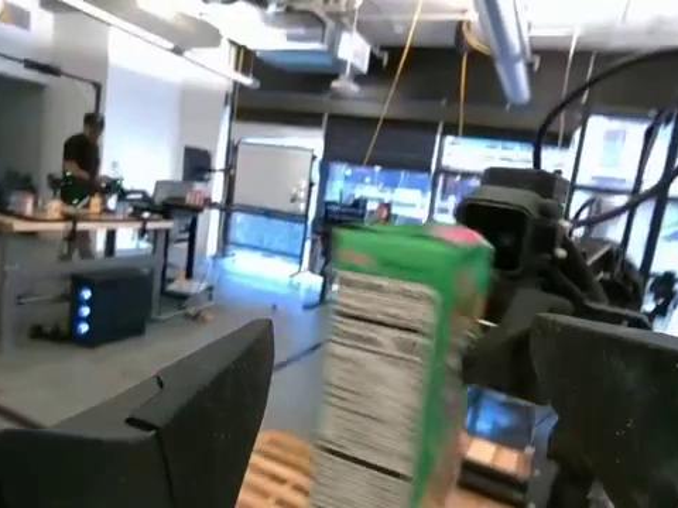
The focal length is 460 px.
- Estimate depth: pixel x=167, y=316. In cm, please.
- 378.4 cm
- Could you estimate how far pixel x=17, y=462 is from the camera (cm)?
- 3.8 cm
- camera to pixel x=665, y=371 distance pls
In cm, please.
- 6.5 cm
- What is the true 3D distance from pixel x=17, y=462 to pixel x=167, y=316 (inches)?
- 158.3 in
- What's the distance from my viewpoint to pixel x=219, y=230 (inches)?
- 211.7 in
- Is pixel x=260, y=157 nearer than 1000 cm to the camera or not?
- yes
